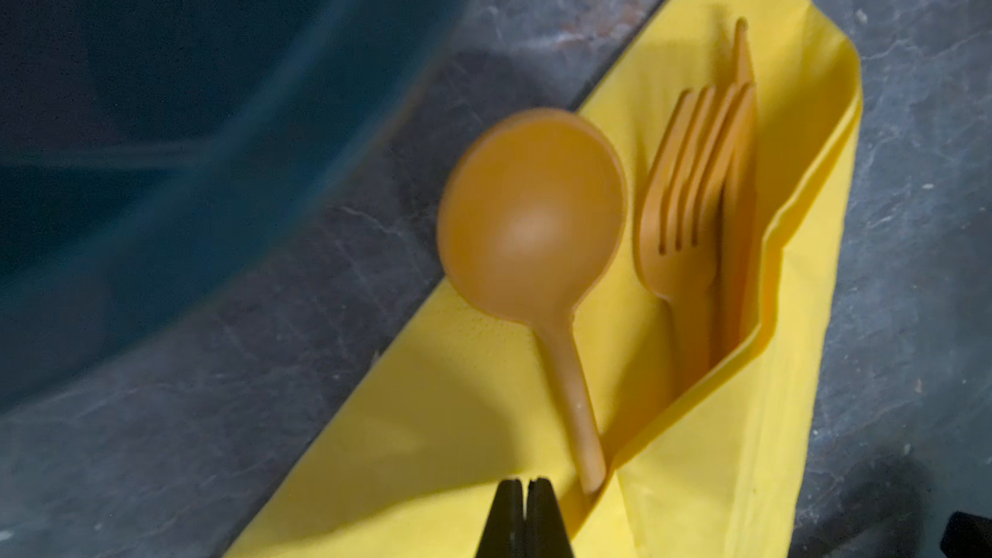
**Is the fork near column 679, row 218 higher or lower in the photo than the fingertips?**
higher

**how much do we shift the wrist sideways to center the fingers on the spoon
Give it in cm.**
right 0.2 cm

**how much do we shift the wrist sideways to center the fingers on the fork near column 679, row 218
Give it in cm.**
right 3.9 cm

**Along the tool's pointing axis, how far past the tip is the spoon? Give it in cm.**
~1.4 cm

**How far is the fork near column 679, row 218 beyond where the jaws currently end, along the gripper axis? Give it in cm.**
~3.1 cm

